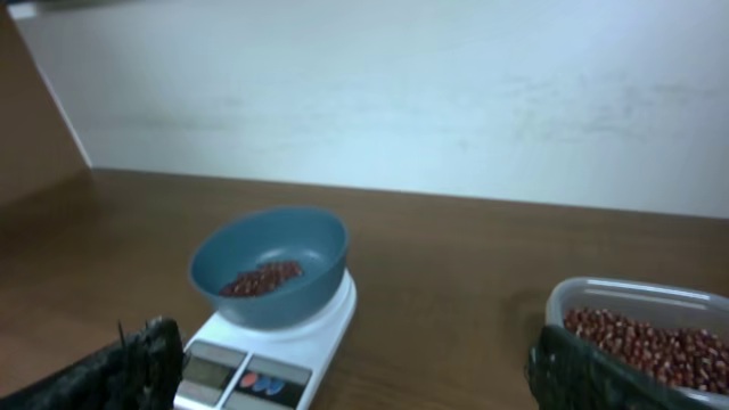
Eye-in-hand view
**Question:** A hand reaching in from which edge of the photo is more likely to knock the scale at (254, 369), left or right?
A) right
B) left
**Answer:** B

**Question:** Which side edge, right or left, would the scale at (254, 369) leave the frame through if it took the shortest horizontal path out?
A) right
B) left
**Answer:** B

